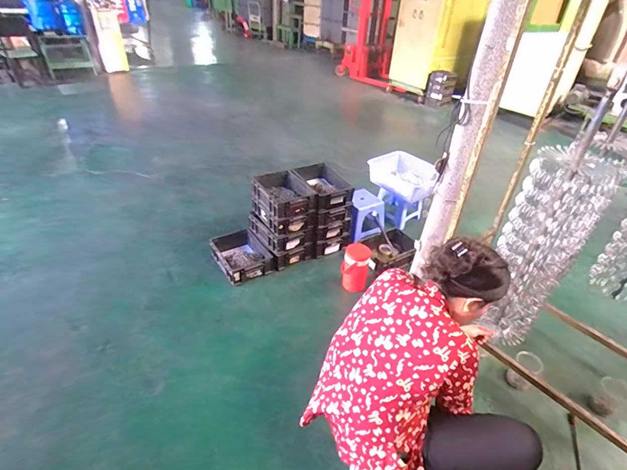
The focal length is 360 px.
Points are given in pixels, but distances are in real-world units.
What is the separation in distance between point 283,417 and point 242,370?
283 millimetres

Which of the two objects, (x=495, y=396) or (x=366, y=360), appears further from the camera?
(x=495, y=396)

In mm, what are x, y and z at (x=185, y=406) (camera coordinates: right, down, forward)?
(-519, 700, 1511)

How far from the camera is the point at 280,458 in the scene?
52.70 inches

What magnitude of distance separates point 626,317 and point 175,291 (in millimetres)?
2443

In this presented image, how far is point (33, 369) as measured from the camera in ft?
5.132

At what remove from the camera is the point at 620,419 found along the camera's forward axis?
1.529m

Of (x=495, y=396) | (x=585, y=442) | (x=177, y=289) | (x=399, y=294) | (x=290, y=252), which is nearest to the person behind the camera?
(x=399, y=294)

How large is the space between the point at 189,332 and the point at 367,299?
3.258ft

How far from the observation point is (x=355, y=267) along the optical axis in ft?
6.417

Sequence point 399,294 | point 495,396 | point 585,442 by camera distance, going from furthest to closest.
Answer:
point 495,396 > point 585,442 > point 399,294

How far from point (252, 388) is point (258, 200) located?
102.6cm

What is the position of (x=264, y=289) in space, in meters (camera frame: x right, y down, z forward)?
(-0.269, 0.304, 2.040)

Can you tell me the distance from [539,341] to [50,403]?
2.284 m

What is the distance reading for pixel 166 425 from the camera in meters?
1.452

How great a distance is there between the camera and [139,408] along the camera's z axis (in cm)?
149.1

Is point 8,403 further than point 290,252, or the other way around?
point 290,252

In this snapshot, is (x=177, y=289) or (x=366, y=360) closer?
(x=366, y=360)

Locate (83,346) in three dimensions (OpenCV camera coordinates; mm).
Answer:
(-1005, 491, 1645)

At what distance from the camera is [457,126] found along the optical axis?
1.401m

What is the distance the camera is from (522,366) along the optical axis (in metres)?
1.508

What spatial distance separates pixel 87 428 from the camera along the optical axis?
4.506 ft

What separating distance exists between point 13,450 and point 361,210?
6.424ft
